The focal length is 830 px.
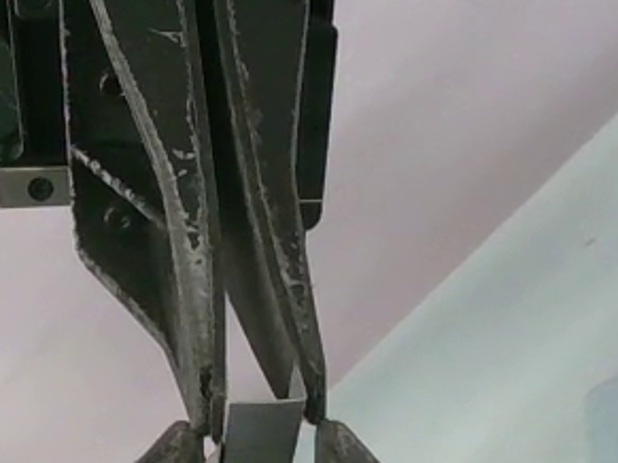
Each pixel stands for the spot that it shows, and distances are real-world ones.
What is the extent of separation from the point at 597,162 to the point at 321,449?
0.652m

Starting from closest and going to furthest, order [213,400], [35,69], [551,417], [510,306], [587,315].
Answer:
[213,400] → [35,69] → [551,417] → [587,315] → [510,306]

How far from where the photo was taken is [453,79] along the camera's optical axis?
2.428ft

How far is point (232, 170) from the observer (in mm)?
154

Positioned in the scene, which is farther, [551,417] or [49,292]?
[49,292]

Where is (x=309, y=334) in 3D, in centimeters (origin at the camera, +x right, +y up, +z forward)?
(0.0, -1.8, 14.7)

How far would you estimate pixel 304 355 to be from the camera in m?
0.146

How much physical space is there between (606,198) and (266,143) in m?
0.582

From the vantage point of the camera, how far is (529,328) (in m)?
0.637

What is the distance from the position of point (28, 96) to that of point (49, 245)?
51.3 cm

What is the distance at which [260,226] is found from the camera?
0.152 metres

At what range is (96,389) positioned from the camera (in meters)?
0.748

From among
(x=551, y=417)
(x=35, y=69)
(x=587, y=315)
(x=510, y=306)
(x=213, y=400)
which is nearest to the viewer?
(x=213, y=400)

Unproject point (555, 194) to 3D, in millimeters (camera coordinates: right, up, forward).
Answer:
(210, 30, 733)

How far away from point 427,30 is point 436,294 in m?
0.223

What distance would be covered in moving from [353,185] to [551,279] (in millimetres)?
190

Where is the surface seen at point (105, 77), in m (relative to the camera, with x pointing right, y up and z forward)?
(-0.044, 0.033, 0.184)

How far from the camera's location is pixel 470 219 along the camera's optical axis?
780 millimetres

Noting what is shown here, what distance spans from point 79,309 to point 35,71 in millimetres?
542

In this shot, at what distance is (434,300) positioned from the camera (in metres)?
0.745

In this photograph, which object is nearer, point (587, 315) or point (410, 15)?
point (587, 315)

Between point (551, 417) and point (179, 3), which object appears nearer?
point (179, 3)

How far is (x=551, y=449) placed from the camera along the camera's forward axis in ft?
1.765
